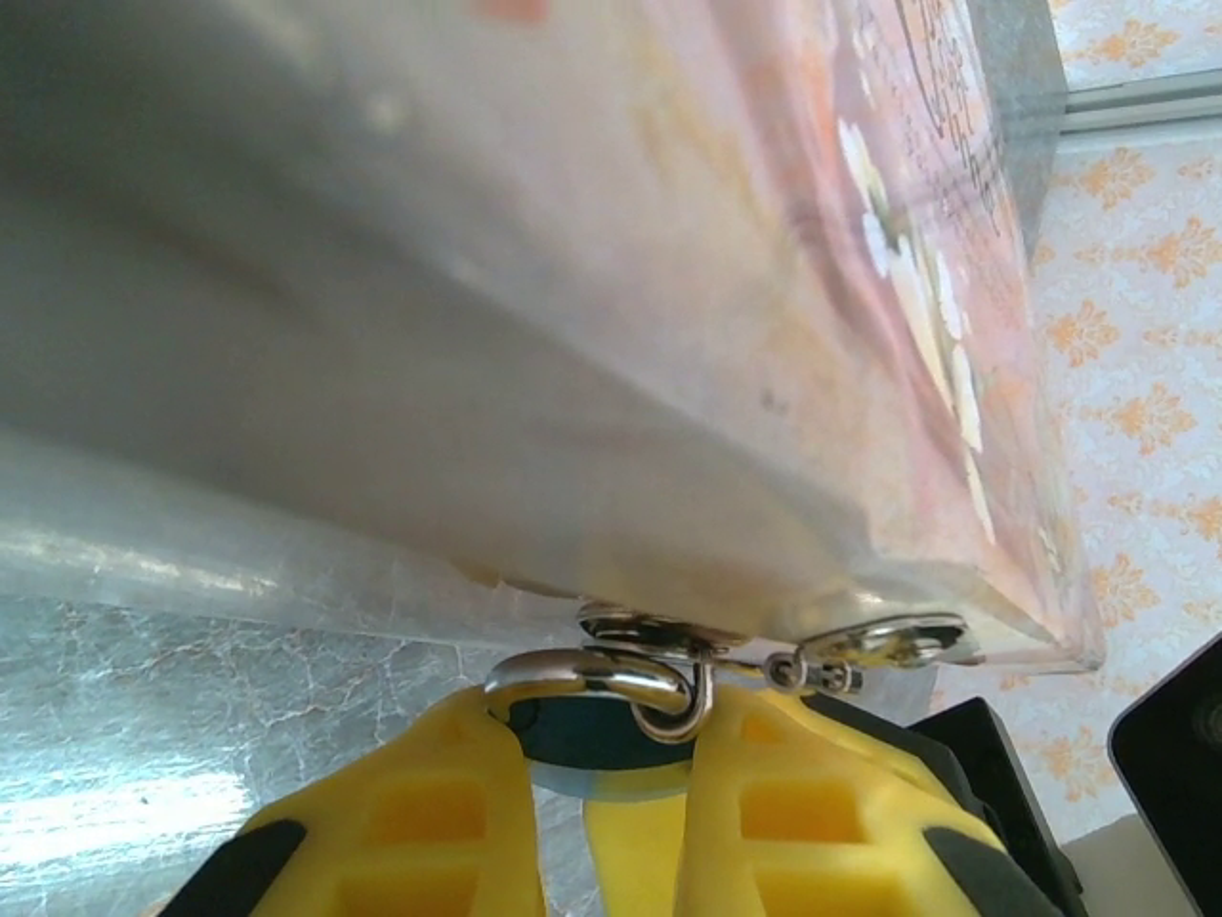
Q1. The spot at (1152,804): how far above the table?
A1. 152 millimetres

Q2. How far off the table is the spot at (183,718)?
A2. 0 millimetres

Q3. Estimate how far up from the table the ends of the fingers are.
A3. 100 millimetres

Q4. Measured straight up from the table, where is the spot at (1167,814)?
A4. 154 millimetres

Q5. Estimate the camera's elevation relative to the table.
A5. 154 millimetres

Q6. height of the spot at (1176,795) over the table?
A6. 155 millimetres

